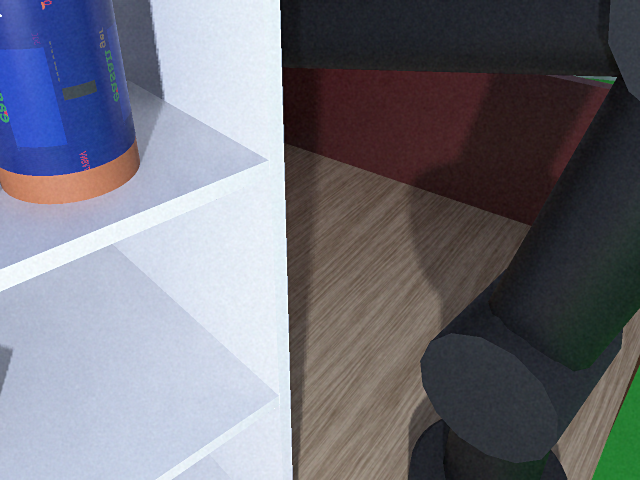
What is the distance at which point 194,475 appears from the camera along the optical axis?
0.59 meters

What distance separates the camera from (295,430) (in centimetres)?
64.5

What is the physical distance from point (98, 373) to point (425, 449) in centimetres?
30.8

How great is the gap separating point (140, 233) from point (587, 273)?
1.103 ft

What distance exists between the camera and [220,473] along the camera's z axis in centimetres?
59.2

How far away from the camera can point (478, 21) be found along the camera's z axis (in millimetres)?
349

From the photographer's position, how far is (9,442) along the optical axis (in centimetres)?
40.2

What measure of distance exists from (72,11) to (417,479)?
47.2 cm

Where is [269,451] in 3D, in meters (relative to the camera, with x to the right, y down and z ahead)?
(-0.039, 0.164, 0.489)

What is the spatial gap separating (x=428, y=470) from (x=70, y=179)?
0.42 meters

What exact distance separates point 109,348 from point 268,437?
0.14 metres

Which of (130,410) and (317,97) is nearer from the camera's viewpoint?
(130,410)

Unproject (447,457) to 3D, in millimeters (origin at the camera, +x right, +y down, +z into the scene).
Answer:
(112, 192, 554)

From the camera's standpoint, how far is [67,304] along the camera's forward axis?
0.51 m

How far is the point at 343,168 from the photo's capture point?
42.98 inches

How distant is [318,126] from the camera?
3.613ft

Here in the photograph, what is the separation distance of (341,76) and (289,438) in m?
0.69

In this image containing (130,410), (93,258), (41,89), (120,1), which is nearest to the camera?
(41,89)

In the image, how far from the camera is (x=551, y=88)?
83.6 cm

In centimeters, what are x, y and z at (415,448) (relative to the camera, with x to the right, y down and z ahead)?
(9.0, 19.5, 59.0)

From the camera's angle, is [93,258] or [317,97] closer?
[93,258]

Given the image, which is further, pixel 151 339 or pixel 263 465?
pixel 263 465

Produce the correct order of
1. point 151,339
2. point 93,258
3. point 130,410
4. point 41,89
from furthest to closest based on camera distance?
point 93,258, point 151,339, point 130,410, point 41,89
